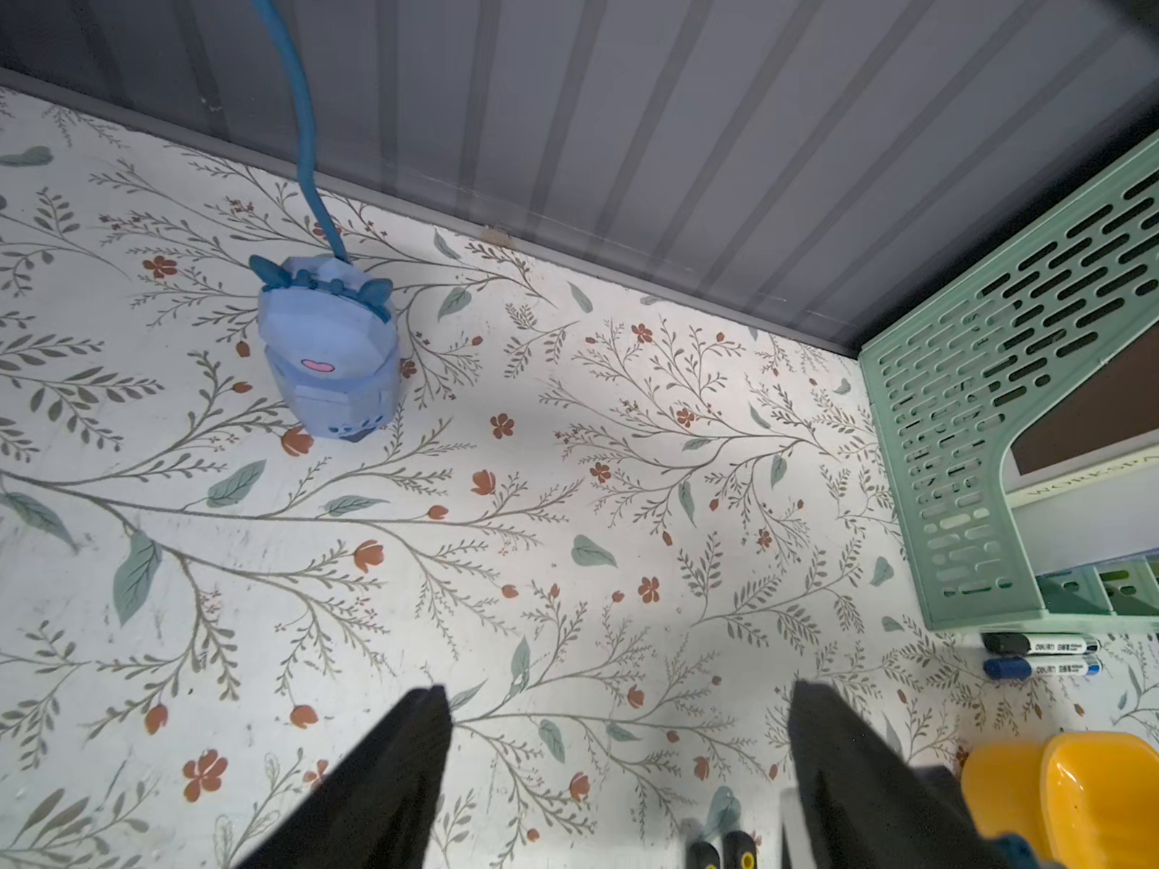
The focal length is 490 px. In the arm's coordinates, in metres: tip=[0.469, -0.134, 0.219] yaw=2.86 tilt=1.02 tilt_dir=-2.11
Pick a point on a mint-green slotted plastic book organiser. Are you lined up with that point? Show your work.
Mint-green slotted plastic book organiser: pixel (973, 366)
Where the gripper would land, going straight down: (473, 714)
Offset right in the image ≈ 0.346 m
Offset up in the image ≈ 0.227 m
Image right, in the arm's axes = (cos(yaw), sin(yaw)) = (cos(2.86), sin(2.86)) = (-0.961, 0.278)
Image up, in the arm's axes = (-sin(yaw), cos(yaw)) = (-0.278, -0.961)
Move = offset right × image right + offset up × image up = 0.346 × (-0.961, 0.278) + 0.227 × (-0.278, -0.961) = (-0.396, -0.122) m
Target = tip + move = (0.469, -0.134) + (-0.396, -0.122) = (0.073, -0.256) m
Length of the move = √((-0.396)² + (-0.122)²) = 0.414 m
Lined up (within 0.02 m)? 0.414 ≥ 0.02, so no
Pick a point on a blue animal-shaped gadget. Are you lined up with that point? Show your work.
Blue animal-shaped gadget: pixel (326, 327)
Where the gripper would land, going straight down: (473, 714)
Offset right in the image ≈ -0.093 m
Offset up in the image ≈ 0.138 m
Image right, in the arm's axes = (cos(yaw), sin(yaw)) = (cos(2.86), sin(2.86)) = (-0.961, 0.278)
Image up, in the arm's axes = (-sin(yaw), cos(yaw)) = (-0.278, -0.961)
Move = offset right × image right + offset up × image up = -0.093 × (-0.961, 0.278) + 0.138 × (-0.278, -0.961) = (0.051, -0.158) m
Target = tip + move = (0.469, -0.134) + (0.051, -0.158) = (0.520, -0.292) m
Length of the move = √(0.051² + (-0.158)²) = 0.166 m
Lined up (within 0.02 m)? 0.166 ≥ 0.02, so no
